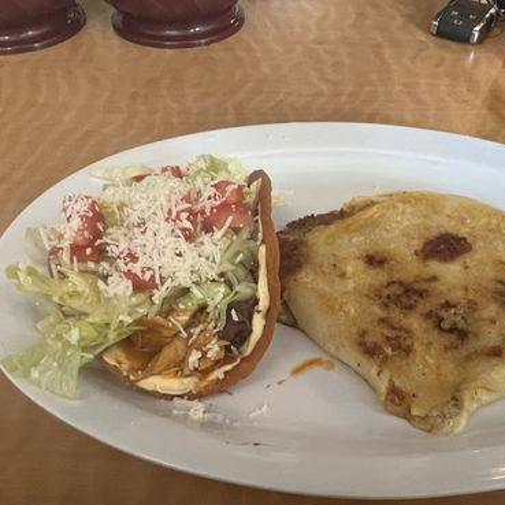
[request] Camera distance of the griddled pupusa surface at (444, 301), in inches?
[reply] 16
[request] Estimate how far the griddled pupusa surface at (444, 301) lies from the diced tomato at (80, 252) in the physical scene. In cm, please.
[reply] 15
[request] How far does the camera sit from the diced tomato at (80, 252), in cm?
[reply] 39
